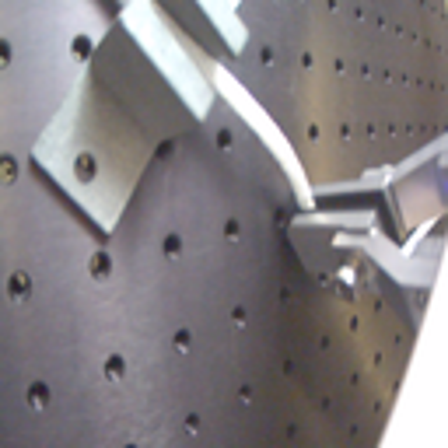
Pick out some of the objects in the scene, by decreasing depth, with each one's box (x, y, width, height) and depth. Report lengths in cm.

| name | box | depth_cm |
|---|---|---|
| white curved strip | [210, 63, 105, 147] | 11.0 |
| silver metal bracket | [32, 0, 216, 234] | 9.2 |

